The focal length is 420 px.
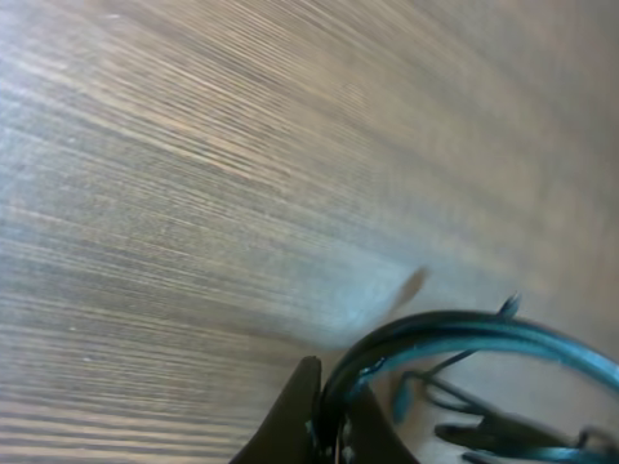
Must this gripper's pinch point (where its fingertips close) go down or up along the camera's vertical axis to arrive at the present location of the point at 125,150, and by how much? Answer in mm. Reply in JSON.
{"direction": "up", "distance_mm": 72}

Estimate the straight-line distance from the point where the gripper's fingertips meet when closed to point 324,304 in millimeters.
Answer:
149

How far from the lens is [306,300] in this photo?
0.782 feet

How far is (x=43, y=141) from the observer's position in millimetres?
182

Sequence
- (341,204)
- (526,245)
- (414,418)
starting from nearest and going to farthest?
(341,204) < (414,418) < (526,245)

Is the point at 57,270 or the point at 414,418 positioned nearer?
the point at 57,270

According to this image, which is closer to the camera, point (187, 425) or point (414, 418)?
point (187, 425)

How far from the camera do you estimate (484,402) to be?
12.03 inches

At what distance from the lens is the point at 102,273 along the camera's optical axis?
192mm

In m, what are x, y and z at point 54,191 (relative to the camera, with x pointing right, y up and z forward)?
(-0.109, 0.017, 0.184)

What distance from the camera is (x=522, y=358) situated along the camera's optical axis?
0.326m

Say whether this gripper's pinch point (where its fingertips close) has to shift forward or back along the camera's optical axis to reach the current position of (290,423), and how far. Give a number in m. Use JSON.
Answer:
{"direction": "back", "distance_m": 0.031}

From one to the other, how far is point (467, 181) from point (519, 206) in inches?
2.42

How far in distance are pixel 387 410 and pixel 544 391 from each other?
16.6 centimetres

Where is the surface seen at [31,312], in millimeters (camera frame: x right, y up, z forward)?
(-116, -34, 180)

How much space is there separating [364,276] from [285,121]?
103mm

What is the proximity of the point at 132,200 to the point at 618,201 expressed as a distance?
438 mm

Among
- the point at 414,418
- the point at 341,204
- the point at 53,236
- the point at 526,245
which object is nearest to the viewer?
the point at 53,236

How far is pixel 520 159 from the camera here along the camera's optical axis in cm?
32.7

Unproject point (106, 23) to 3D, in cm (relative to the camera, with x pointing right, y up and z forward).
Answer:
(-9.2, 9.5, 19.4)

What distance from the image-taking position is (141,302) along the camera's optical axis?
0.199m

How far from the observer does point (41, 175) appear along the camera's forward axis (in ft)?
0.597

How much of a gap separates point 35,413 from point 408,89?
265 mm

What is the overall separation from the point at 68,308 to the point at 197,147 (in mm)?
93

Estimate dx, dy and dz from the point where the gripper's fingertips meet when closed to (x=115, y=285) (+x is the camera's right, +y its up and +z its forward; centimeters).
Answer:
(-9.2, 1.0, 9.9)

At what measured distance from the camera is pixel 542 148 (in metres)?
0.340

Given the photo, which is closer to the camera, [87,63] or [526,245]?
[87,63]
